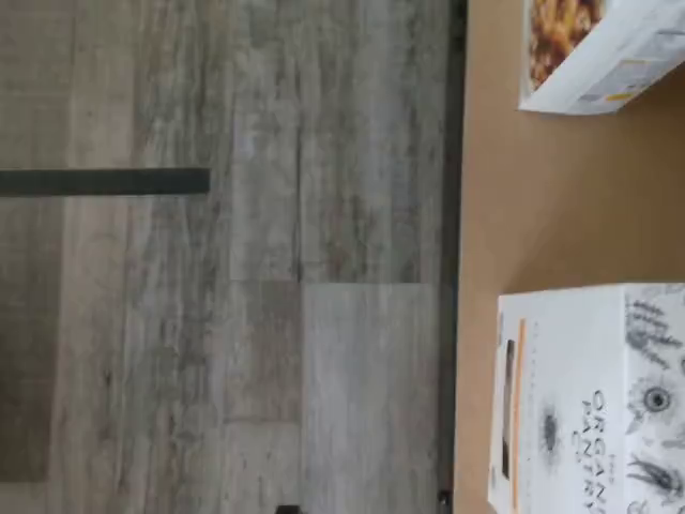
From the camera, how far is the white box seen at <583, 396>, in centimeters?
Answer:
22.9
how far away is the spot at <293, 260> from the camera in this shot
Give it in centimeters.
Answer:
45.8
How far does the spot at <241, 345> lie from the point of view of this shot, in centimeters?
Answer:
45.4
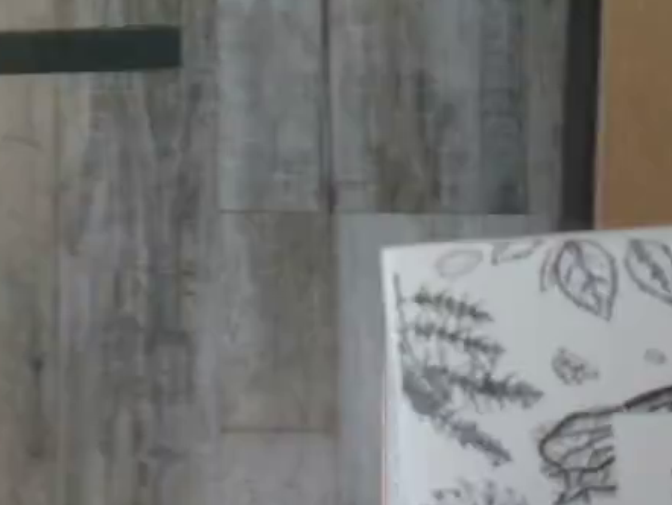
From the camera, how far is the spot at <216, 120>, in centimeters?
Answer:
40.7
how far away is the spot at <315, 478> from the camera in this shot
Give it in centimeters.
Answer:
40.4
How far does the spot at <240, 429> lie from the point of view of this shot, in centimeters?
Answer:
40.7
